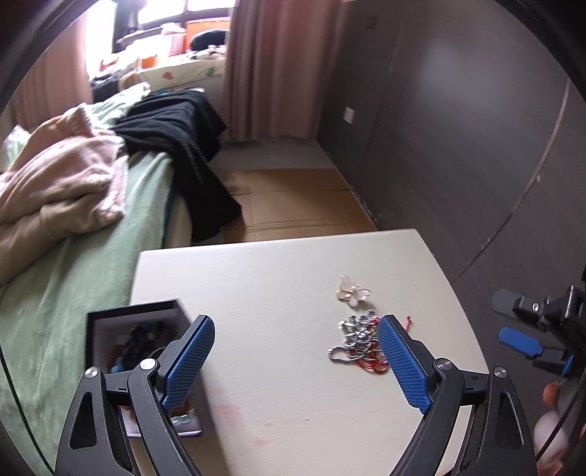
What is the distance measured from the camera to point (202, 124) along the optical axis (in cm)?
80.3

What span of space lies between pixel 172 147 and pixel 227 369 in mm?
539

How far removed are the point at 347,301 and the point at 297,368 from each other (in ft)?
0.32

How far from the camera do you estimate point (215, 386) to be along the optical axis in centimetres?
17.6

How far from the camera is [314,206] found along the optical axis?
1053 millimetres

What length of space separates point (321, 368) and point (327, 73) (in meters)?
1.57

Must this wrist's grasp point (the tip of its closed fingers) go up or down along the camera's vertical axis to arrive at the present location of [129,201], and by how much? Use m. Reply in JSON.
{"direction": "up", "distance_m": 0.131}

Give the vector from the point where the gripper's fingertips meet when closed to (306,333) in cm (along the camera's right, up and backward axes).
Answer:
(1.3, -4.8, -9.4)

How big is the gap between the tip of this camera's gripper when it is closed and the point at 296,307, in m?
0.11

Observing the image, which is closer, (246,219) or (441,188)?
(441,188)

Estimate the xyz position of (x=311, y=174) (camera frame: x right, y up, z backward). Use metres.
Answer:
(0.095, 0.460, -1.242)

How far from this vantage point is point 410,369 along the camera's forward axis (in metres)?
0.07

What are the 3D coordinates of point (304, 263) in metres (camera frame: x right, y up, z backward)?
(0.013, -0.011, -0.282)

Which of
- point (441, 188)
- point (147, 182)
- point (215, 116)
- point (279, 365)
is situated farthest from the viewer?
point (215, 116)

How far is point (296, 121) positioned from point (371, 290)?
4.728ft

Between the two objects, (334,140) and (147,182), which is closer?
(147,182)

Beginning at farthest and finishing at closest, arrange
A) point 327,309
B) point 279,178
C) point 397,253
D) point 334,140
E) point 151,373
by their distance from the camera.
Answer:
point 334,140, point 279,178, point 397,253, point 327,309, point 151,373

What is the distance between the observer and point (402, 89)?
0.64 m

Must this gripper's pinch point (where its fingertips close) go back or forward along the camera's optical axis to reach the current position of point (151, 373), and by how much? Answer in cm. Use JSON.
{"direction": "back", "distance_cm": 7.0}

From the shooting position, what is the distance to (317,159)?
53.87 inches

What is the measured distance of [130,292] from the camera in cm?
23.2

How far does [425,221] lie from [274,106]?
114.4 cm

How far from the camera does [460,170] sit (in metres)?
0.51

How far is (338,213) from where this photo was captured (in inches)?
41.02

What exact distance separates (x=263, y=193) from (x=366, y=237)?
0.84 meters

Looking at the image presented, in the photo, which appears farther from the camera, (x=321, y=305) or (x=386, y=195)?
(x=386, y=195)

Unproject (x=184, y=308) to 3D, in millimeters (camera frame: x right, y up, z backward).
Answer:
(-120, -59, -221)
